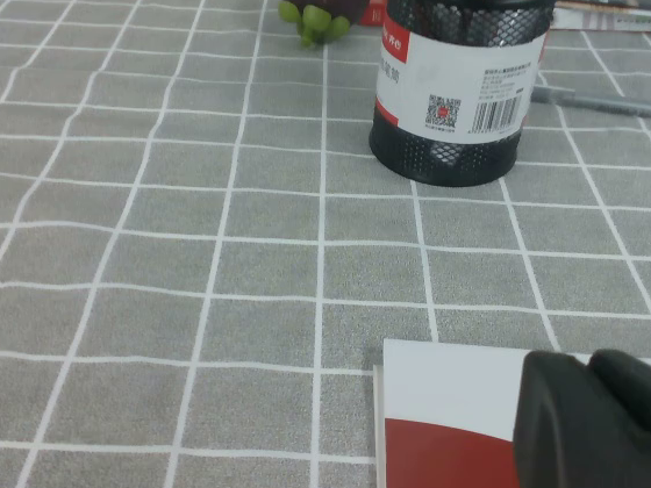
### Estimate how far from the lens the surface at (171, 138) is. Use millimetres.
about 403 mm

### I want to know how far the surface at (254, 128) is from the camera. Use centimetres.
about 41.6 cm

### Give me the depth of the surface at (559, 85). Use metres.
about 0.476 m

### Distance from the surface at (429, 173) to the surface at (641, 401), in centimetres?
about 28.5 cm

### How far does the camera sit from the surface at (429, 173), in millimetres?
about 376 mm

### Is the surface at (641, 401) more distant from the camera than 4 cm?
yes

